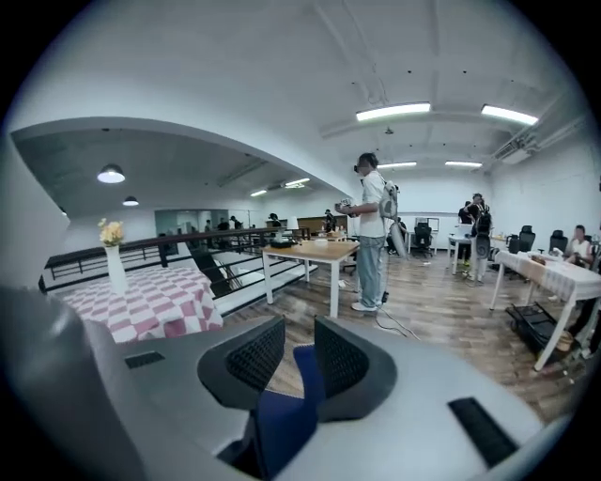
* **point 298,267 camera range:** 3.0 metres
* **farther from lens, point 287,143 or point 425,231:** point 425,231
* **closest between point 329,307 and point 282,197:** point 329,307
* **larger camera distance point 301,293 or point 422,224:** point 422,224
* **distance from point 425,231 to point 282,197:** 5.6 metres
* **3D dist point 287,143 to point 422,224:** 4.4 metres
